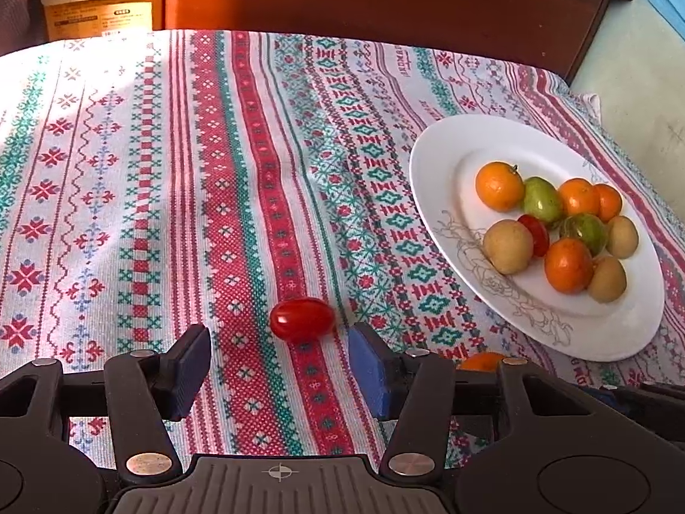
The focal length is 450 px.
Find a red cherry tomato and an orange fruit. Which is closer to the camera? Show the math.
Red cherry tomato: at (305, 319), depth ≈ 17.8 cm
Orange fruit: at (498, 186), depth ≈ 23.8 cm
Compare the depths: 17.8 < 23.8
Answer: red cherry tomato
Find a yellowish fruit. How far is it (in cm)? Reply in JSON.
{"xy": [508, 243], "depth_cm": 20.7}
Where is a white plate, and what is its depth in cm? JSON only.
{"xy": [582, 327], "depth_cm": 19.5}
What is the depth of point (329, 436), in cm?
15.7
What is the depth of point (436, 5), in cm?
34.1
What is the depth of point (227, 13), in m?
0.33
